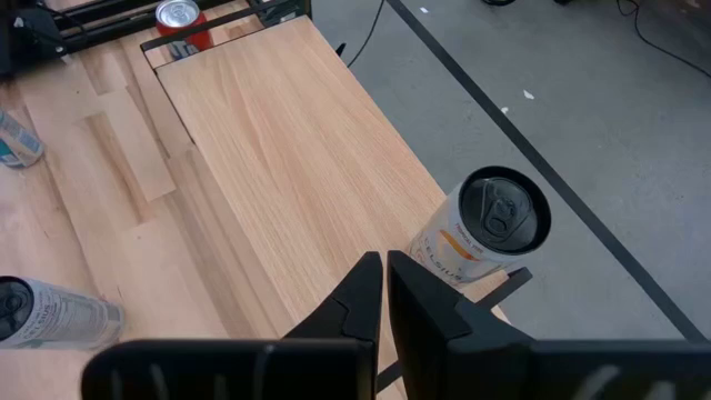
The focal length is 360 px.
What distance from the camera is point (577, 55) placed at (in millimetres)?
1916

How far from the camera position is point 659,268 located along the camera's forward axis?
4.833 ft

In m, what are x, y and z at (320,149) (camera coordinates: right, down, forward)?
(-0.035, -0.058, 0.388)

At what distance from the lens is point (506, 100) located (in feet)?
5.706

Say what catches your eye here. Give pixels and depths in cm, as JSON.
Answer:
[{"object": "board", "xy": [300, 167], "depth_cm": 37.7}]

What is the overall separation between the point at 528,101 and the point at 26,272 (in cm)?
190.5

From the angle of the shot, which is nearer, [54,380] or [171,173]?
[54,380]

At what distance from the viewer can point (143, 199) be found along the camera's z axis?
497mm

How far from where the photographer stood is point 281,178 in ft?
1.216

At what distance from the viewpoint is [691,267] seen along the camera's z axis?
148.8cm

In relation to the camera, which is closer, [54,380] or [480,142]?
[54,380]

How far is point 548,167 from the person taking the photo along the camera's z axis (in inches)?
63.59

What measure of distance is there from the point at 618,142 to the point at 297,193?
75.26 inches

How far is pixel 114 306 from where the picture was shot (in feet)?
1.412

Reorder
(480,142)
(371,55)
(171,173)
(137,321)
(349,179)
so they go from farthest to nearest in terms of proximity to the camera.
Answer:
(371,55), (480,142), (171,173), (137,321), (349,179)

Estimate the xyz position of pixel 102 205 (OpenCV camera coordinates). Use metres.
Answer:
(-0.341, 0.002, 0.488)

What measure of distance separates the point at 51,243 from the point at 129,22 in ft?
1.245

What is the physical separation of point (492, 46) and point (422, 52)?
389 mm
